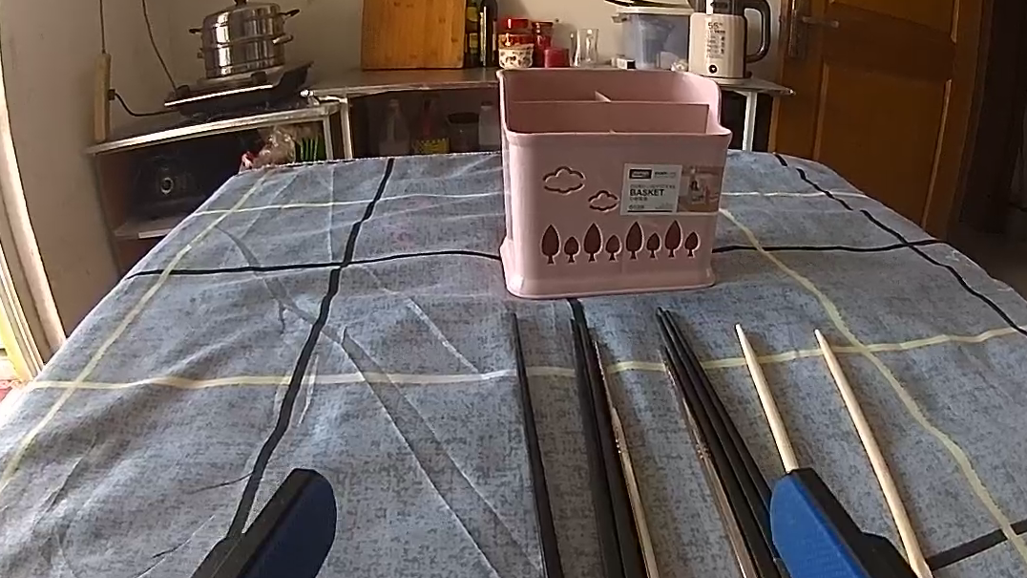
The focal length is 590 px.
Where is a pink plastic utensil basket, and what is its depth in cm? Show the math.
Location: (612, 158)
Edge pixels: (504, 184), (722, 181)
Span in pixels = sqrt((722 - 504)^2 + (184 - 181)^2) = 218 px
True span ≈ 14.4 cm
Depth = focal length * true span / span in pixels = 590 * 14.4 / 218 = 39.0 cm
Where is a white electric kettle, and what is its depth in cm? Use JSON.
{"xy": [718, 24], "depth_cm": 127.0}
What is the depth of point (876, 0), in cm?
133.7
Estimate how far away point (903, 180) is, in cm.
163.4
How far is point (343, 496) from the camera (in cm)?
23.2
